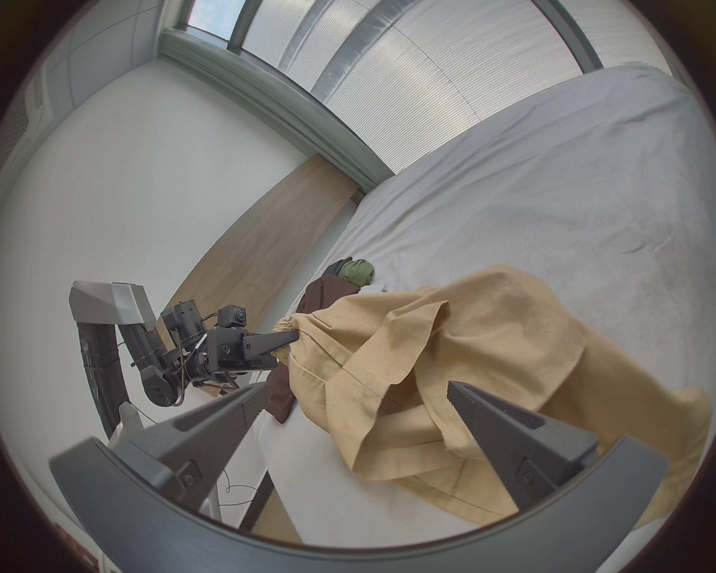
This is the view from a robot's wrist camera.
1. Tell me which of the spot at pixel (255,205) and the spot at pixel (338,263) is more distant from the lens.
spot at pixel (255,205)
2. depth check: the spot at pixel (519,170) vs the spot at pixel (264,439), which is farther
spot at pixel (264,439)
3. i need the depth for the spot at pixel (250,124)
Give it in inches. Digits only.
39.1
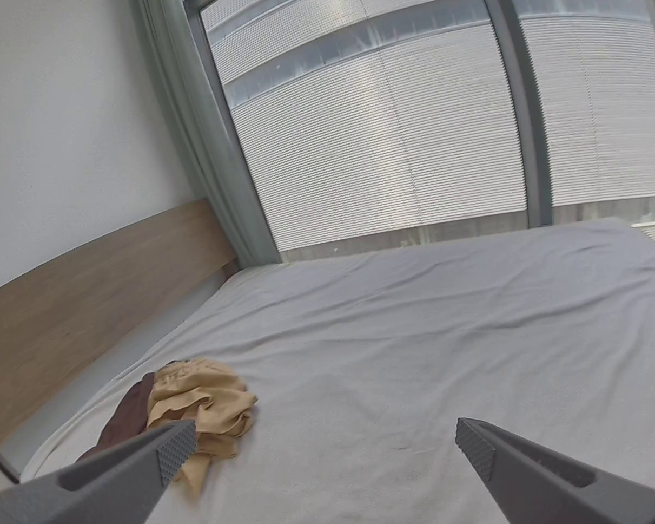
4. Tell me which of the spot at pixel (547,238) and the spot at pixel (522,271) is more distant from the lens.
spot at pixel (547,238)
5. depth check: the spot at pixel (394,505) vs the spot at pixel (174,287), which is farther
spot at pixel (174,287)
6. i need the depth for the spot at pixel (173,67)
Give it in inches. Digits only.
46.8
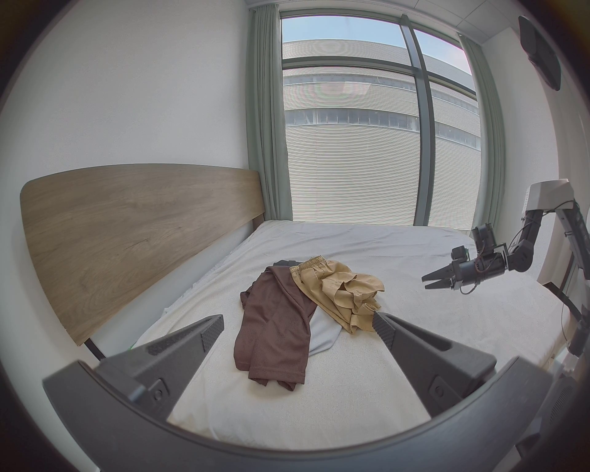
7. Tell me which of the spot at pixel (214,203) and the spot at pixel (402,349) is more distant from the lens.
spot at pixel (214,203)
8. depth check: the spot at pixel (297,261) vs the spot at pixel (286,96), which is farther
spot at pixel (286,96)
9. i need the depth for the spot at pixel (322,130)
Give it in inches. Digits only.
51.5
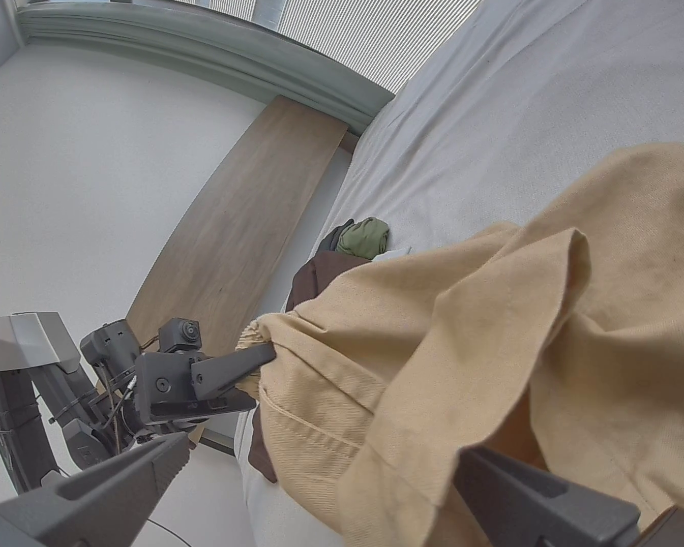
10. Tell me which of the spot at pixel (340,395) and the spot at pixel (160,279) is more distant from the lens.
spot at pixel (160,279)
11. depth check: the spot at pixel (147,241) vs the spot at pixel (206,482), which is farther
spot at pixel (147,241)
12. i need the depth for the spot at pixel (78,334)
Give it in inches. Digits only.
24.5
